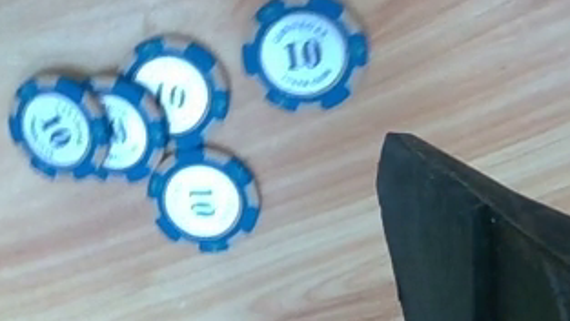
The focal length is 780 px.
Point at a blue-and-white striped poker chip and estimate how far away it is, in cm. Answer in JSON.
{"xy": [308, 50], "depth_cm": 25.2}
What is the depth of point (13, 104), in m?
0.28
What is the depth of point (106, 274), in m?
0.29
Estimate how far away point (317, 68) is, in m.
0.25
